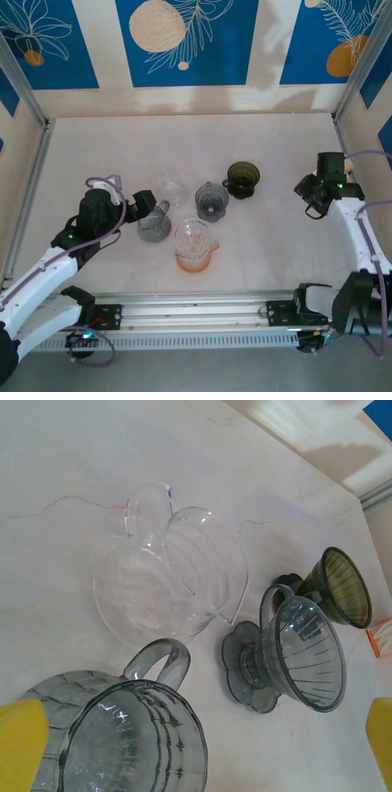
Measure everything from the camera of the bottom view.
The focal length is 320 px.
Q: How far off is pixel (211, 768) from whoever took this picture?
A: 0.278 m
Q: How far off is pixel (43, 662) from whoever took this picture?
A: 0.224 m
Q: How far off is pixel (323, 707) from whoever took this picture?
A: 0.272 m
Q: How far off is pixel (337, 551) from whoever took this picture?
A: 0.397 m
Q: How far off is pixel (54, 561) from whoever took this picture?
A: 0.254 m
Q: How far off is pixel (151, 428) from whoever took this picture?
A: 0.384 m
